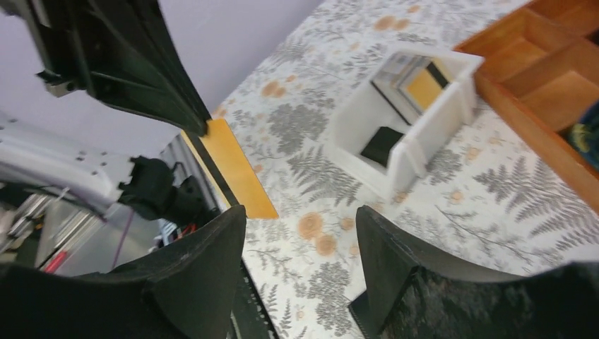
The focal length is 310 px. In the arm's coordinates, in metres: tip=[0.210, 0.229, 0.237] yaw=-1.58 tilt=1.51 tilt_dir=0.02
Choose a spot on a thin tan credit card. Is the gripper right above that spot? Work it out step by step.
Thin tan credit card: at (215, 148)
Where the gripper would land: (423, 305)
Error right in the picture ~ -0.068 m
Error up in the picture ~ 0.066 m
Picture right, in the arm's axes = (cos(yaw), sin(yaw)) = (cos(-1.58), sin(-1.58)) = (-0.009, -1.000)
Picture up, in the arm's axes = (-sin(yaw), cos(yaw)) = (1.000, -0.009)
Move = error right * picture right + error up * picture up = -0.068 * (-0.009, -1.000) + 0.066 * (1.000, -0.009) = (0.067, 0.067) m
Goal = tip + move = (0.210, 0.229) + (0.067, 0.067) = (0.277, 0.296) m
Length of the move = sqrt(0.067**2 + 0.067**2) = 0.095 m
Lined up (within 0.02 m)? 0.095 >= 0.02, so no
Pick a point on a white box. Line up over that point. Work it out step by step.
White box: at (364, 113)
Where the gripper would land: (423, 305)
Error right in the picture ~ -0.011 m
Error up in the picture ~ 0.240 m
Picture right, in the arm's axes = (cos(yaw), sin(yaw)) = (cos(-1.58), sin(-1.58)) = (-0.009, -1.000)
Picture up, in the arm's axes = (-sin(yaw), cos(yaw)) = (1.000, -0.009)
Move = error right * picture right + error up * picture up = -0.011 * (-0.009, -1.000) + 0.240 * (1.000, -0.009) = (0.240, 0.009) m
Goal = tip + move = (0.210, 0.229) + (0.240, 0.009) = (0.450, 0.238) m
Length of the move = sqrt(0.240**2 + 0.009**2) = 0.240 m
Lined up before the move (within 0.02 m)? 0.240 >= 0.02, so no
